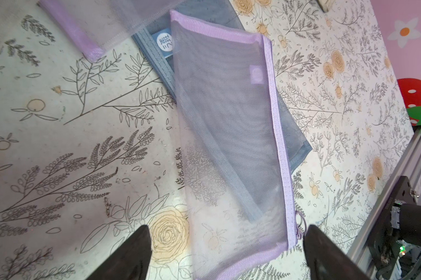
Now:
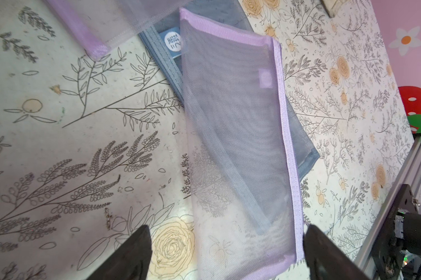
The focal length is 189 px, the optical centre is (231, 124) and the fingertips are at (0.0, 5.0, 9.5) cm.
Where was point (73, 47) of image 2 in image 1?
[71, 51]
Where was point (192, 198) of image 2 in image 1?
[186, 189]
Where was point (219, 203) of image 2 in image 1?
[212, 193]
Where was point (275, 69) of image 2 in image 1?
[266, 66]
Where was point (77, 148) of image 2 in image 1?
[77, 143]
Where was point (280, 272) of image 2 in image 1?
[273, 258]
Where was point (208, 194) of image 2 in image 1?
[201, 185]
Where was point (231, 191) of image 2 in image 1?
[224, 182]
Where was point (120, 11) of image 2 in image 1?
[114, 16]
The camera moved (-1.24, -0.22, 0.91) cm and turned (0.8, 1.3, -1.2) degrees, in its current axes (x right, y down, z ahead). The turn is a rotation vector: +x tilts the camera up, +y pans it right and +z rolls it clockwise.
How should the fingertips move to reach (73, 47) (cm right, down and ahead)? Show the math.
Match in image 1: (71, 51)
Lens distortion: small
Without the rotation = (71, 51) rotated by (-0.8, -1.3, 1.2) degrees = (66, 49)
Disparity in x = 66 - 73 = -7 px, too small to triangulate
Estimated depth ≈ 12.6 cm
Right of the camera ≈ -10.5 cm
Down from the camera ≈ -4.9 cm
Offset = (right, down, depth) - fingertips = (-10.5, -4.9, 12.6) - (0.0, 5.0, 9.5) = (-10.5, -9.9, 3.1) cm
Between the fingers? no
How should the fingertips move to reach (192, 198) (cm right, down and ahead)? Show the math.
Match in image 1: (186, 189)
Lens distortion: small
Without the rotation = (186, 189) rotated by (-0.8, -1.3, 1.2) degrees = (180, 191)
Disparity in x = 180 - 192 = -12 px
Pixels from centre = 180 - 231 = -51 px
Depth = (focal length · move right - pixels from centre · move ahead) / disparity = (189 · (-1.24) - (-51) · 0.91) / (-12) = (-234.36 - (-46.41)) / (-12) = -187.95 / (-12) = 15.7 cm
Right of the camera ≈ -3.2 cm
Down from the camera ≈ 5.7 cm
Offset = (right, down, depth) - fingertips = (-3.2, 5.7, 15.7) - (0.0, 5.0, 9.5) = (-3.2, 0.7, 6.2) cm
Between the fingers? no
